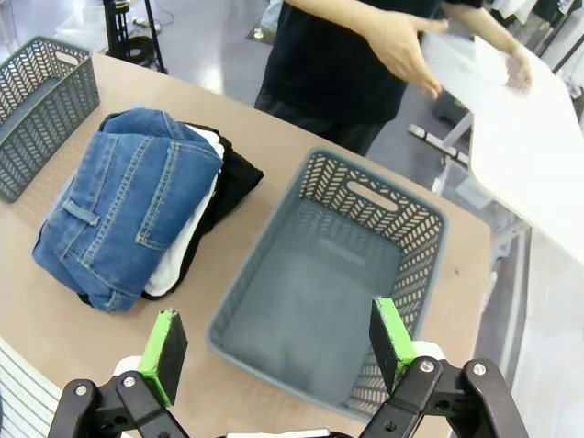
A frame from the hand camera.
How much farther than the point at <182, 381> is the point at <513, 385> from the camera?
~88.7cm
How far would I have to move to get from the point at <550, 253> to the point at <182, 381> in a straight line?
~199.9cm
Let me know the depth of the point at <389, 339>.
~10.8cm
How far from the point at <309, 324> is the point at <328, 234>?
~14.8cm
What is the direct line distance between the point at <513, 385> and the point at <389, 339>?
~180.5cm
